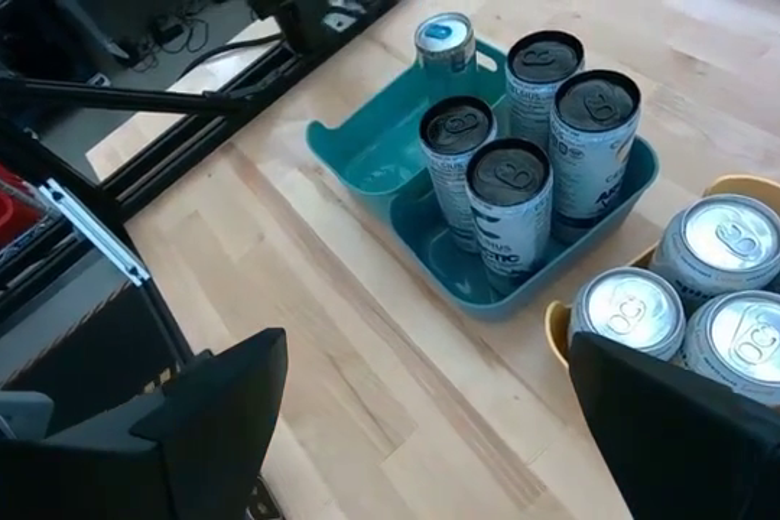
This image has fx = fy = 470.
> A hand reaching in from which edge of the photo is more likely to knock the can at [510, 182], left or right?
right
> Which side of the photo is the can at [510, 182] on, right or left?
right
